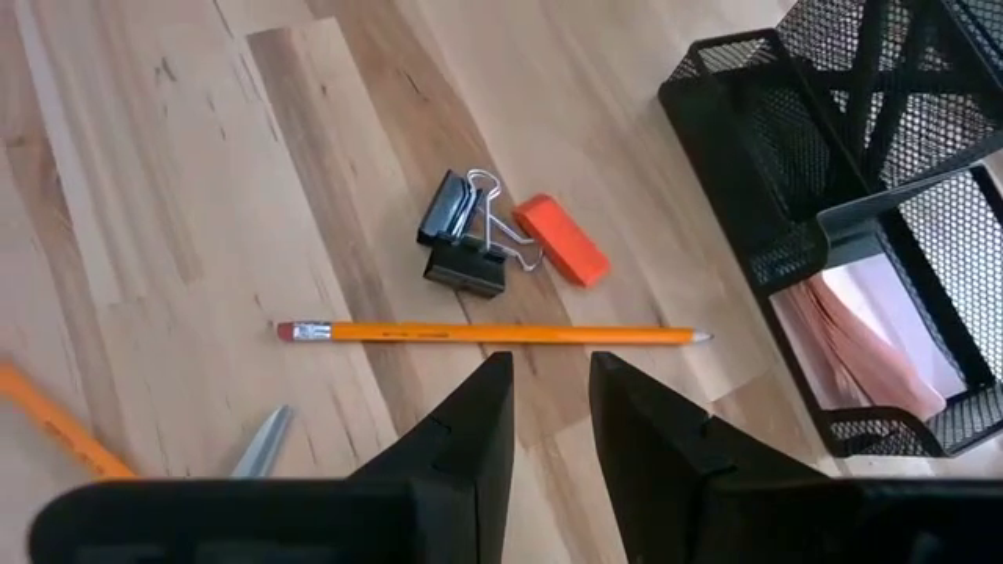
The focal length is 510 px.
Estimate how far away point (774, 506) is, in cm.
4.5
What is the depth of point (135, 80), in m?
0.23
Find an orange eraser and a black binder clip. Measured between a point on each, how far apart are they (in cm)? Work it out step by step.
Orange eraser: at (544, 221), depth ~ 23.7 cm
Black binder clip: at (464, 267), depth ~ 21.7 cm
Gap in the image plane ~ 4.1 cm
Depth gap = 23.7 - 21.7 = 2.0 cm
Total distance = sqrt(gap in the image plane**2 + depth gap**2) = sqrt(4.1**2 + 2.0**2) = 4.6 cm
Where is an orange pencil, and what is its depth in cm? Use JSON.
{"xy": [54, 420], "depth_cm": 18.0}
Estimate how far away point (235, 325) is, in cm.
20.6
